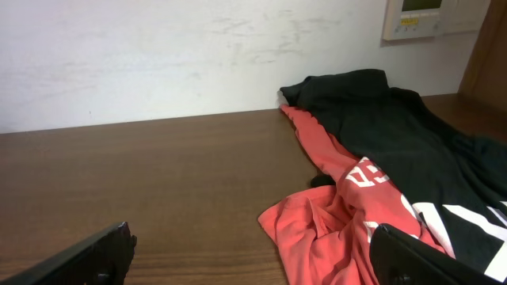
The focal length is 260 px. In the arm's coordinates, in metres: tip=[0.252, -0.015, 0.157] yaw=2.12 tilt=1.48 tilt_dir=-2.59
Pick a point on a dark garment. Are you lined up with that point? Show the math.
Dark garment: at (444, 165)
Where the gripper would land if it went straight down: below the image
Gap right in the image ~ 0.230 m
Gap up in the image ~ 0.196 m
Image right, in the arm's axes = (cos(yaw), sin(yaw)) = (cos(2.12), sin(2.12)) = (-0.522, 0.853)
Image up, in the arm's axes = (-sin(yaw), cos(yaw)) = (-0.853, -0.522)
Move = gap right * image right + gap up * image up = 0.230 * (-0.522, 0.853) + 0.196 * (-0.853, -0.522) = (-0.287, 0.094) m
Goal = tip + move = (0.252, -0.015) + (-0.287, 0.094) = (-0.035, 0.079) m
Distance to move = sqrt((-0.287)**2 + 0.094**2) = 0.302 m
Lined up (within 0.02 m)? 0.302 >= 0.02, so no
